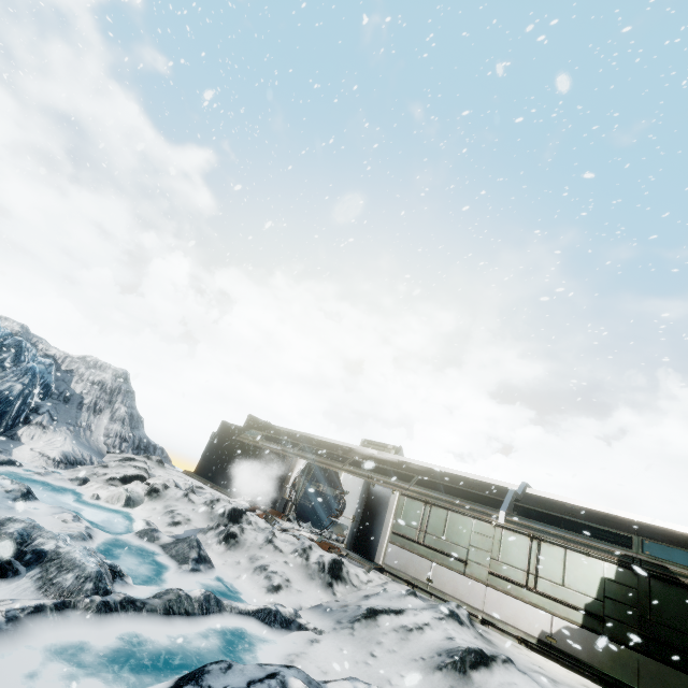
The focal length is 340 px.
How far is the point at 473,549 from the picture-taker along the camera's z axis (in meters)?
11.4

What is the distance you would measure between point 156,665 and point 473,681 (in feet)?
19.4

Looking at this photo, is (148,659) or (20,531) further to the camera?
(20,531)

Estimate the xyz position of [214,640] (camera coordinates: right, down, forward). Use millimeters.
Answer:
(-2540, 5808, 6746)

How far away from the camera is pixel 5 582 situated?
5848 millimetres

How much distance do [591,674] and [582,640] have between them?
66 centimetres

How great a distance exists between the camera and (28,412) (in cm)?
1734

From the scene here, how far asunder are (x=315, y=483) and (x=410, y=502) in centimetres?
1480

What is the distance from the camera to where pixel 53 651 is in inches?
198

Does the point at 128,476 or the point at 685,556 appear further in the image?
the point at 128,476

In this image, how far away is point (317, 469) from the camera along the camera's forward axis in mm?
25844

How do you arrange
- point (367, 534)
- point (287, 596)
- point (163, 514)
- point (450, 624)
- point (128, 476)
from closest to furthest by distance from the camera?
1. point (450, 624)
2. point (287, 596)
3. point (163, 514)
4. point (367, 534)
5. point (128, 476)

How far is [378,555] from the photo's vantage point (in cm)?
1320

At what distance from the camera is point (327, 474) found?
2634 cm

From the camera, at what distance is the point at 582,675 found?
8789 millimetres

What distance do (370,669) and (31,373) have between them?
21.1 meters

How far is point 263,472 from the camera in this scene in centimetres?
1853

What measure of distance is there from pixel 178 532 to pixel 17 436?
10.6m

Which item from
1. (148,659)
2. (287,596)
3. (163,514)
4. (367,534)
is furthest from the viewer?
(367,534)

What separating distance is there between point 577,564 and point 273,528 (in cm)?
1086

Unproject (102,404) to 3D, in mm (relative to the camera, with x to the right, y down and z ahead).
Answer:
(-14974, 3769, 21344)

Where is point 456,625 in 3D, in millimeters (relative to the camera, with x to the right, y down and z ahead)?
(2817, 7048, 8625)

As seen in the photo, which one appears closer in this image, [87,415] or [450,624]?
[450,624]
